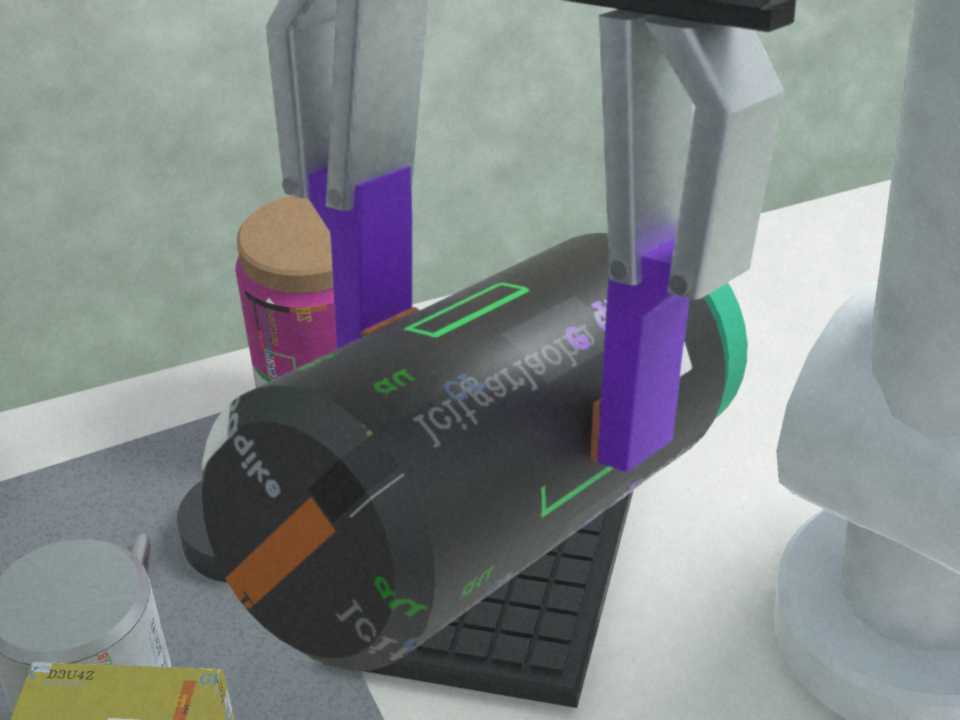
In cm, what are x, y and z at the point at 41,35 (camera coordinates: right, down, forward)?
(-30.8, -22.8, 115.3)

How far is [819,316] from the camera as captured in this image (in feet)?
3.361

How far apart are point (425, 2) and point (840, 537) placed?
0.506m

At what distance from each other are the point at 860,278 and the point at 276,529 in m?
0.757

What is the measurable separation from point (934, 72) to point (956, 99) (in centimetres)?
1.3

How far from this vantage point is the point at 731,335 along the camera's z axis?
44.2 centimetres

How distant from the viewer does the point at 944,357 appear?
664 mm

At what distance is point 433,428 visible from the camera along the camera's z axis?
0.349 meters

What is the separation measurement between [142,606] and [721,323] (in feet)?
1.212

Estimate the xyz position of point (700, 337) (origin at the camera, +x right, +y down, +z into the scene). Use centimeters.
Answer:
(5.7, -0.6, 42.6)

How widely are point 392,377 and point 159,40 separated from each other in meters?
0.889

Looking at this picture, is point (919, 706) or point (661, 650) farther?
point (661, 650)

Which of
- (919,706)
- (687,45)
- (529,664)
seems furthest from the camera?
(529,664)

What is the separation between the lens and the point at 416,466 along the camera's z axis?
34.0cm

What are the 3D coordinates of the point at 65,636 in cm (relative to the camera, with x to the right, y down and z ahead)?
(-17.7, 11.8, 70.3)

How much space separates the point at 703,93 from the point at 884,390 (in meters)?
0.396

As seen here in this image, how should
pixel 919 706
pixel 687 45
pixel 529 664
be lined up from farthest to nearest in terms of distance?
pixel 529 664, pixel 919 706, pixel 687 45

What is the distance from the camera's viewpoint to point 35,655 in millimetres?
697

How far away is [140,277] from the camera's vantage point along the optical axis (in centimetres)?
130.1

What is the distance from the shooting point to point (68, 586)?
2.381 feet

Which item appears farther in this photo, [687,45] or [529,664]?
[529,664]

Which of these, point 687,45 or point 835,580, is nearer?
point 687,45

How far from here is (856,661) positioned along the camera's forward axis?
0.769m
